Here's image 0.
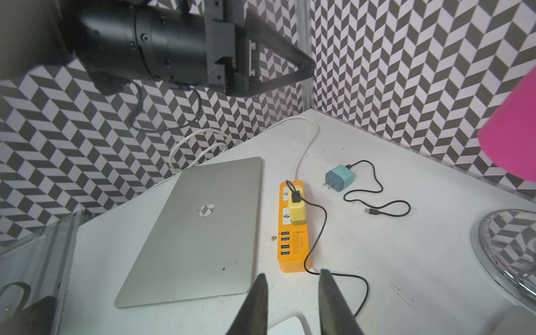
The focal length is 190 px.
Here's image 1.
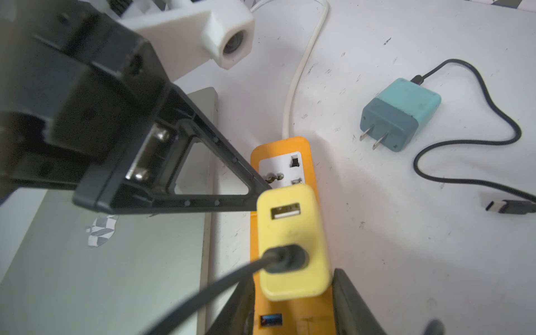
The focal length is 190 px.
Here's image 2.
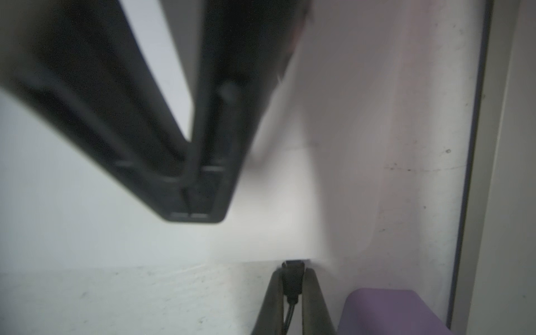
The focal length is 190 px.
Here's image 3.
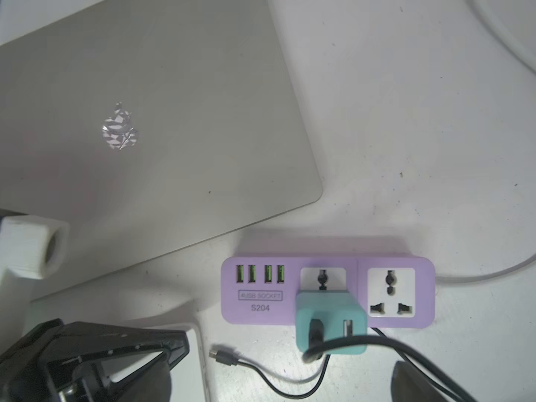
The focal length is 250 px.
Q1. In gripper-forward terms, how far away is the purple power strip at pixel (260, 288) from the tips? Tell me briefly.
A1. 8.2 centimeters in the pointing direction.

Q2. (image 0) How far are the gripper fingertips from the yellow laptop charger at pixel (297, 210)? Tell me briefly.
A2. roughly 22.7 centimeters

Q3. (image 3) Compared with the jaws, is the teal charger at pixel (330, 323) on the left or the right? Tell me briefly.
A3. It's right for the teal charger at pixel (330, 323).

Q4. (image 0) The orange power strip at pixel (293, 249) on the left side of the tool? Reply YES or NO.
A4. NO

